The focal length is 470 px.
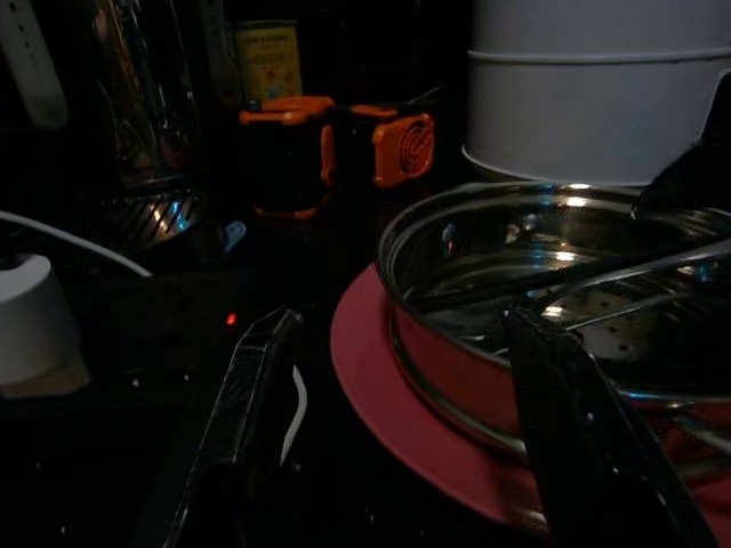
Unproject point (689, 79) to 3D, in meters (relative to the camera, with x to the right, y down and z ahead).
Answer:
(0.241, -0.144, 0.352)

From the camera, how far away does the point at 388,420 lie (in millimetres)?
164

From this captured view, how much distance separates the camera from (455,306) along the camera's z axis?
0.658 ft

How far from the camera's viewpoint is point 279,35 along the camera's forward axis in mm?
441

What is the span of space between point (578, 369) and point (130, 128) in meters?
0.345

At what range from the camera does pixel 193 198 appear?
0.335 meters

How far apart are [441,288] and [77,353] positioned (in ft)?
0.498

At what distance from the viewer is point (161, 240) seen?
0.285m

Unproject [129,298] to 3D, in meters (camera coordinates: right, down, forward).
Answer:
(-0.118, 0.014, 0.225)

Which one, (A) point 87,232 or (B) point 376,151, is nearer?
(A) point 87,232

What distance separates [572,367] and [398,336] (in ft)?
0.350

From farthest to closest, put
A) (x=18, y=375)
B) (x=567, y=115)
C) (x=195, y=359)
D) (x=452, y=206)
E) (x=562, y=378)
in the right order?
1. (x=567, y=115)
2. (x=452, y=206)
3. (x=195, y=359)
4. (x=18, y=375)
5. (x=562, y=378)

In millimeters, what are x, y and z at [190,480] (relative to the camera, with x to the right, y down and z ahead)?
(-24, 28, 61)

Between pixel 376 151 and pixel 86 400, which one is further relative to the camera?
pixel 376 151

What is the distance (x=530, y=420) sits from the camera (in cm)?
8.8

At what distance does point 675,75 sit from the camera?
0.349 m

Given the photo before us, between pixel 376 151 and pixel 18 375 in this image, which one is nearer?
pixel 18 375

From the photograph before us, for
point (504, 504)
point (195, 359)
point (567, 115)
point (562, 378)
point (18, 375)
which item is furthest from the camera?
point (567, 115)

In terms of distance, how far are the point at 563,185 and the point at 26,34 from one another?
347 millimetres

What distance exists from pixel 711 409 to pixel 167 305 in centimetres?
21.1

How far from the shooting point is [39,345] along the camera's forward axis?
0.158 metres

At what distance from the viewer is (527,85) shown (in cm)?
38.4

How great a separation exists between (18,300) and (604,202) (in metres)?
0.243
